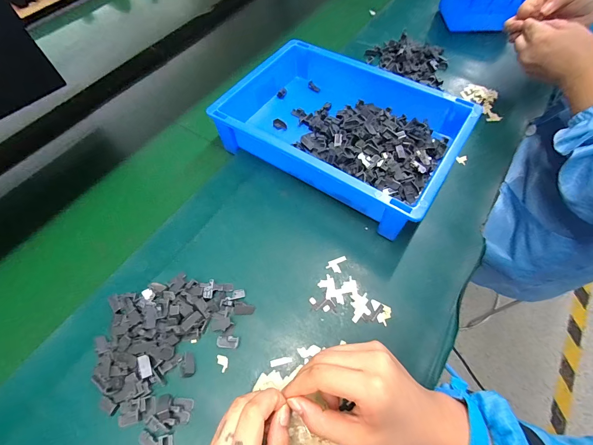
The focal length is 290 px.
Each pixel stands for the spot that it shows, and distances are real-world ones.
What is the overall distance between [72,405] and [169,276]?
0.144 metres

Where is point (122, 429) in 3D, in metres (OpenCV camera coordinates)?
(-0.161, 0.191, 0.269)

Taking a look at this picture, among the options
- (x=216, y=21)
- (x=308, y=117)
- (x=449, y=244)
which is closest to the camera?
(x=449, y=244)

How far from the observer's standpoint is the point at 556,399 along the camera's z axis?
0.870 meters

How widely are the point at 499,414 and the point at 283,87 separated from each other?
502 millimetres

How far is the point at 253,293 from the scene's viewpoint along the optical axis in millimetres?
332

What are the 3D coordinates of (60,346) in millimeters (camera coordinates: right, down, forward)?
(-247, 130, 305)

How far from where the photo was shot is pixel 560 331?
37.62 inches

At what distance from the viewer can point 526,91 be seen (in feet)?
1.631

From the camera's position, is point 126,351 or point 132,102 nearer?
point 126,351

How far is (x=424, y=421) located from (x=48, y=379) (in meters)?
0.354

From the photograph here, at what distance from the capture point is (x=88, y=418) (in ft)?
0.900

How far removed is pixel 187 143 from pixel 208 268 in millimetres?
224

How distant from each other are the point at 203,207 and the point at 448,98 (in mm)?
358

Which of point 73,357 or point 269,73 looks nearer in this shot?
point 73,357

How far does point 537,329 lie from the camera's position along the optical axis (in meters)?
0.970

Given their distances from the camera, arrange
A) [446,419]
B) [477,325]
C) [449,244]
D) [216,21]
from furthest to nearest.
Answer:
1. [477,325]
2. [216,21]
3. [449,244]
4. [446,419]

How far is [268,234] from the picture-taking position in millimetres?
369

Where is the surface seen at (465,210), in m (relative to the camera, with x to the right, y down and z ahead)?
(0.225, -0.016, 0.390)

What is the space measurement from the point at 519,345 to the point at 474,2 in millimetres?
988

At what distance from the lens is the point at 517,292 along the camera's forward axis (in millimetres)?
675

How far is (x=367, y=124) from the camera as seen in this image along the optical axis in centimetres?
41.4

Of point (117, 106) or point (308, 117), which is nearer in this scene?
point (308, 117)
